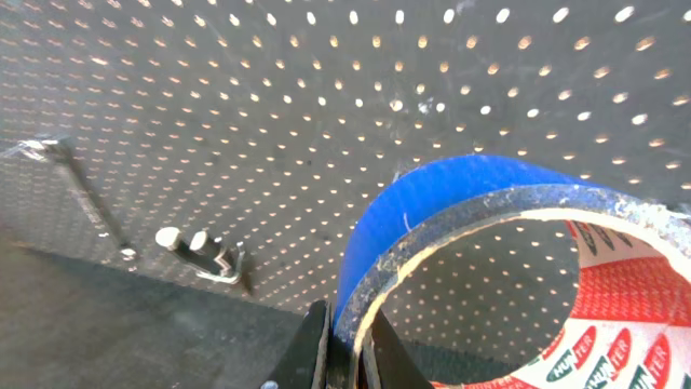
Operator: Check whether the distance from the camera to the tape roll @ (x=474, y=200) exceeds 0.043 m. True or false?
Robot: true
Operator: If I'm looking through this camera, how far away is the spot at (x=117, y=36)?
Robot: 0.254 m
Operator: How far away from the viewer does the spot at (x=184, y=132) sit?
Robot: 0.296 m
Operator: How far away does the spot at (x=314, y=354) sit from the point where this was shot?
Robot: 0.070 m
Operator: If I'm looking through this camera, how far away is the spot at (x=420, y=85)?
Robot: 0.207 m
